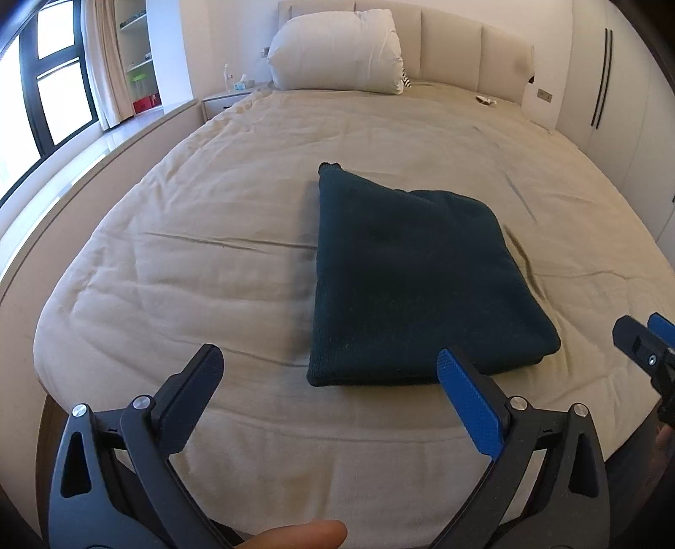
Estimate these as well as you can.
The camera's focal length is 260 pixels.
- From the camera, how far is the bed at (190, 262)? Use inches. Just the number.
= 11.2
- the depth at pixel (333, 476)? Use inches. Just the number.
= 5.8
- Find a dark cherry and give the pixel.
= No dark cherry in this image.
